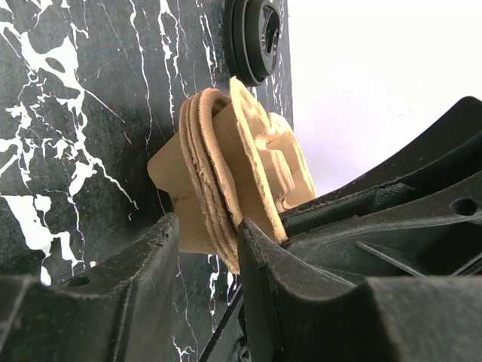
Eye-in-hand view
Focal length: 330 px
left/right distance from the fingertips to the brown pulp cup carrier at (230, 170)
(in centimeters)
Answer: 1.1 centimeters to the right
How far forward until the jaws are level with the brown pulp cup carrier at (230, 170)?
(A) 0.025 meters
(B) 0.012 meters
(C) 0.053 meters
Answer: A
